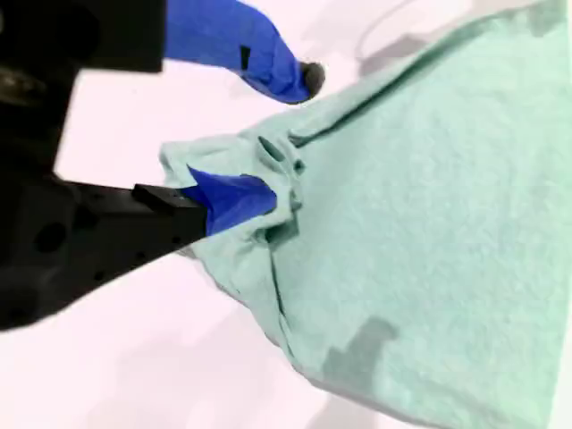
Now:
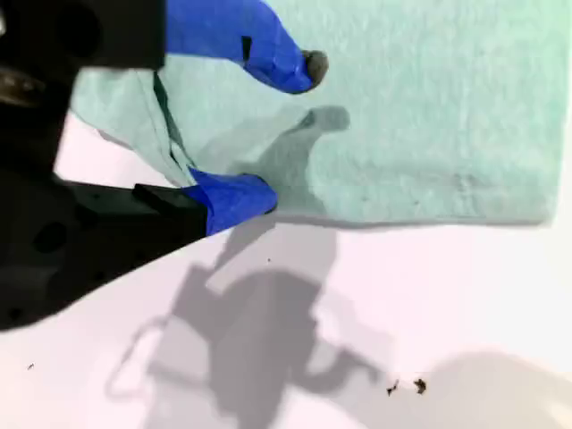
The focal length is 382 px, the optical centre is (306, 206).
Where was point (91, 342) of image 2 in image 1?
[234, 409]
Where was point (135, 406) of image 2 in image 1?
out of view
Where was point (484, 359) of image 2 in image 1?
out of view
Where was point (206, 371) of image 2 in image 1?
out of view
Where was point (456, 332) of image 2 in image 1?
out of view
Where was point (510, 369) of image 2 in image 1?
out of view
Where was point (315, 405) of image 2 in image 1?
out of view
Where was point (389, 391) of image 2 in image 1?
out of view
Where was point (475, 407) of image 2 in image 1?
out of view
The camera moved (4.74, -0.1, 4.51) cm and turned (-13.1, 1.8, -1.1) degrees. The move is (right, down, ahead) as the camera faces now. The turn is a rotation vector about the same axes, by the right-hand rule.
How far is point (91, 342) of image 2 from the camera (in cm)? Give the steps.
Match in image 1: (234, 409)
Lens distortion: too large to triangulate
Depth by eye ≈ 16.7 cm
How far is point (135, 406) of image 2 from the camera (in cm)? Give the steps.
Match in image 1: out of view, so can't triangulate
Depth by eye ≈ 14.7 cm
